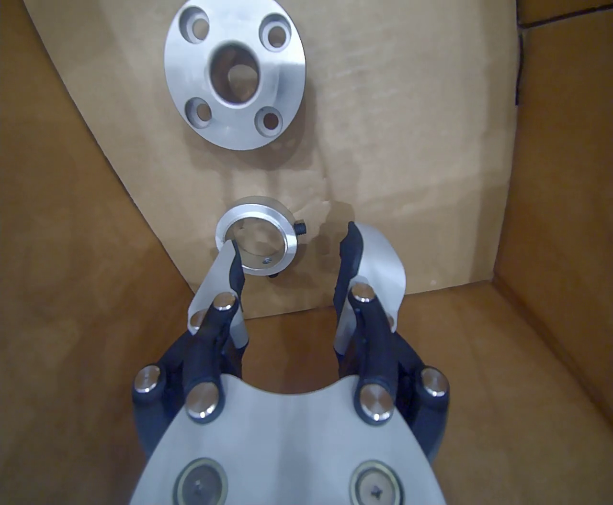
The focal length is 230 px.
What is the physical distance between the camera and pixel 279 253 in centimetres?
14.3

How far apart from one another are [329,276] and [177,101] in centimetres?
12.8

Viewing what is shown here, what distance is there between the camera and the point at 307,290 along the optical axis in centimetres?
16.8

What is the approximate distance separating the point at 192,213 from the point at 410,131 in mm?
129

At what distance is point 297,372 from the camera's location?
142mm

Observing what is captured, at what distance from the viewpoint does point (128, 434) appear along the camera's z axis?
10.6 centimetres

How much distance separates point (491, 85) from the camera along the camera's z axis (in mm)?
95

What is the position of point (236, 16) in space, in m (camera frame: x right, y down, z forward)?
(-0.022, -0.080, 0.074)

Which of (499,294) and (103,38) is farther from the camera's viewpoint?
(499,294)

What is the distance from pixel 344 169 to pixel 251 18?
0.238 feet

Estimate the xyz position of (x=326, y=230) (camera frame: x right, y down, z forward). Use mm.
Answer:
(16, -9, 140)

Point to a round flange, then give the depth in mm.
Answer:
(233, 72), 99 mm

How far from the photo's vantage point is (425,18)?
85 millimetres

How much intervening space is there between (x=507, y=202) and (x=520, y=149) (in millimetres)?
31

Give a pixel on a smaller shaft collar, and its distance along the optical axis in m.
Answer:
(287, 240), 0.132 m

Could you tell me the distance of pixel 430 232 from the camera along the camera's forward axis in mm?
137

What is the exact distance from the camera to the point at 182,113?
0.300 feet

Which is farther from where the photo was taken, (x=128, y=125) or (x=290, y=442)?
(x=128, y=125)

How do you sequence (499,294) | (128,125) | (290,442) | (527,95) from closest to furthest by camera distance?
1. (290,442)
2. (527,95)
3. (128,125)
4. (499,294)
